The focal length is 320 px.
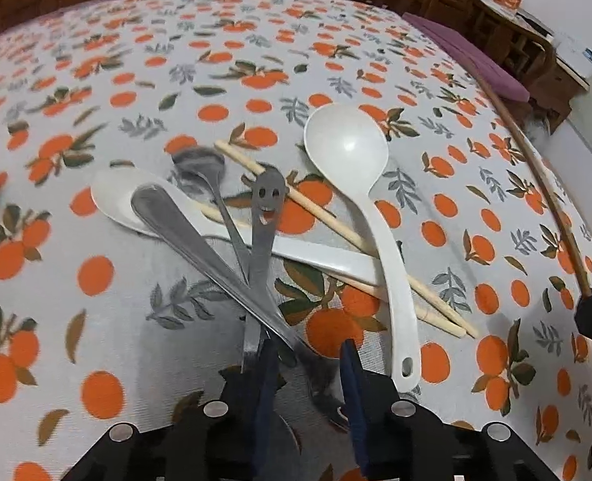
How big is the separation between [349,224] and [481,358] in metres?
0.109

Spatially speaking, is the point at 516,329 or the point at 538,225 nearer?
the point at 516,329

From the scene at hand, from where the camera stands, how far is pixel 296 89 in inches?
9.67

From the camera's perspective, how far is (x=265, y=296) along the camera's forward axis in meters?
0.142

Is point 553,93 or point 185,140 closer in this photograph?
point 185,140

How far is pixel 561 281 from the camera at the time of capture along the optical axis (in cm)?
19.8

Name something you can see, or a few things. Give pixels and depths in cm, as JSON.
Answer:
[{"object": "white spoon", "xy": [120, 198], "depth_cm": 15.1}, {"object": "metal fork", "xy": [187, 239], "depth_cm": 14.7}, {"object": "white ladle", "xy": [362, 188], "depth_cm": 18.2}, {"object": "smiley-faced metal utensil", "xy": [267, 198], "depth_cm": 16.8}, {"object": "metal spoon", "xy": [200, 167], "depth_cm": 17.6}]

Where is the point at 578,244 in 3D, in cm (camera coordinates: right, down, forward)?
(30.0, -0.5, 23.8)

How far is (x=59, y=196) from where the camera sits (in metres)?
0.150

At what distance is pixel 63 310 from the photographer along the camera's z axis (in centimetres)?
11.8

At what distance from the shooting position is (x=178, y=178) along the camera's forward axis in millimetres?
171

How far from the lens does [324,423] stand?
0.385 ft

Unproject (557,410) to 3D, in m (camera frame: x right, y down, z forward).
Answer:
(0.176, 0.110, 0.134)

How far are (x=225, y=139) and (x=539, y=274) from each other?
253mm

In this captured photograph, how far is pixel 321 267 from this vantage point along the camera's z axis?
0.506ft

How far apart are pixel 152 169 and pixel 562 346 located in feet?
1.006

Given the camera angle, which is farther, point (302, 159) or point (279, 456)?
point (302, 159)

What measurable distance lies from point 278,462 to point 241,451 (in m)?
0.060
